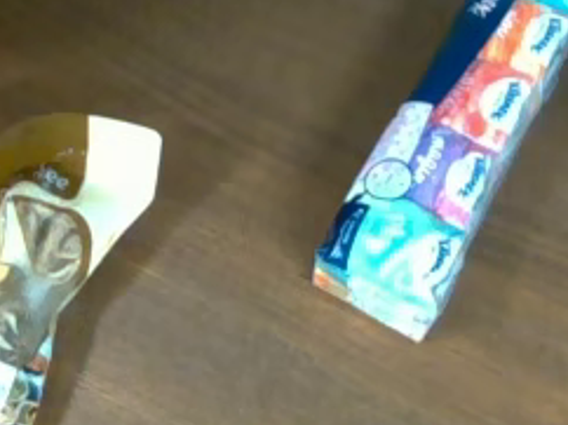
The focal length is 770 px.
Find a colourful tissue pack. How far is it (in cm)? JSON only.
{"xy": [393, 252], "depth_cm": 40.0}
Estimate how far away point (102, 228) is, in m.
0.448
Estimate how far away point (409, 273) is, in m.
0.397
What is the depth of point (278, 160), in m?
0.494
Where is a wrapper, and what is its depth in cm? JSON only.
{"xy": [48, 196], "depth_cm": 43.9}
